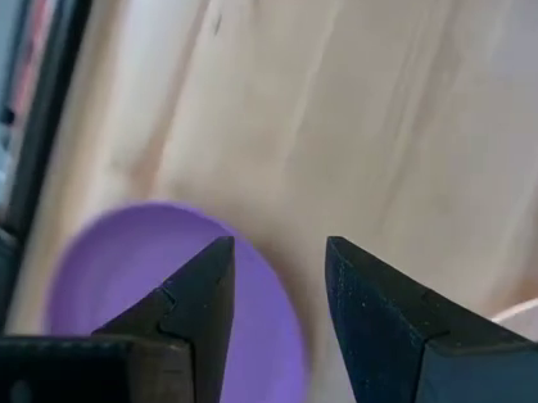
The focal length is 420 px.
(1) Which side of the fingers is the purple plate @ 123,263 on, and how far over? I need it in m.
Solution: left 0.102
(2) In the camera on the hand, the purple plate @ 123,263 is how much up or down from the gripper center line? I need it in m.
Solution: down 0.104
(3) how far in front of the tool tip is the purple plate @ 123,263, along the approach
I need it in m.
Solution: 0.170
